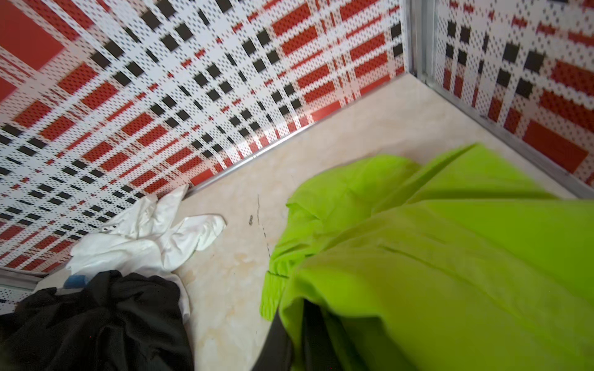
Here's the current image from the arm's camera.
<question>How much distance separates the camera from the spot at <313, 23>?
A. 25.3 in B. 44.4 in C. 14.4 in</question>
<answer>C</answer>
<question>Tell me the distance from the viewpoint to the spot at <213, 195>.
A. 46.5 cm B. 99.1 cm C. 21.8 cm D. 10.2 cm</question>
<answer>A</answer>
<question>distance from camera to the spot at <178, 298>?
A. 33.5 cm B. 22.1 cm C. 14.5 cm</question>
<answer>A</answer>
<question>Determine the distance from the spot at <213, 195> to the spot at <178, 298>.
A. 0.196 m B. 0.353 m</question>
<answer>A</answer>
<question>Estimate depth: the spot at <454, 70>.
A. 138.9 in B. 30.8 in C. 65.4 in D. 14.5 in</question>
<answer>D</answer>
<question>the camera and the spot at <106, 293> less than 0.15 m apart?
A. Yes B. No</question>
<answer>B</answer>
